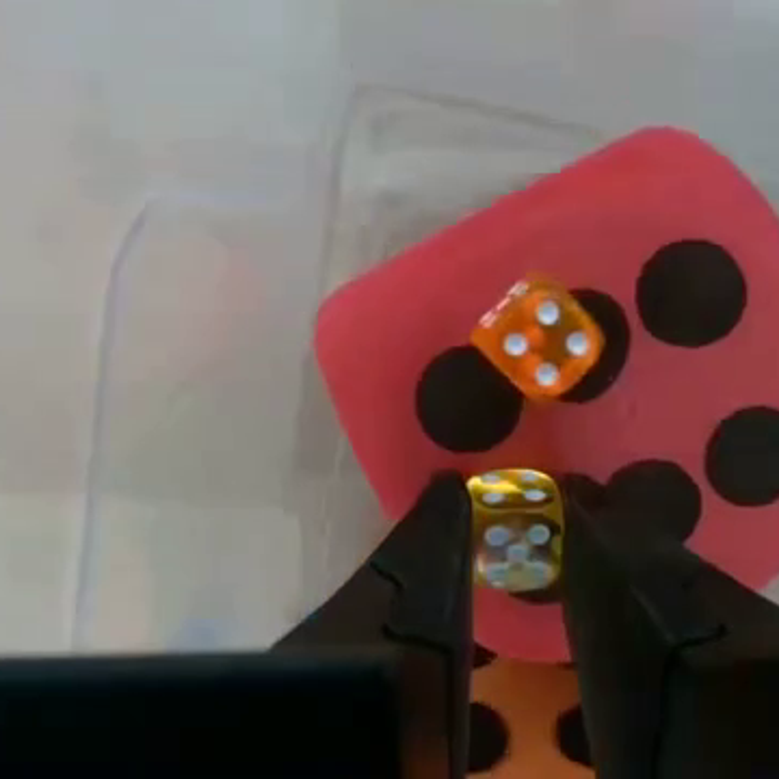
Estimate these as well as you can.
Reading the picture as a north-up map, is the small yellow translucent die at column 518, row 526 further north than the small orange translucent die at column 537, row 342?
no

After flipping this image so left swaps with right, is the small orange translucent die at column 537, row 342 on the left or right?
left

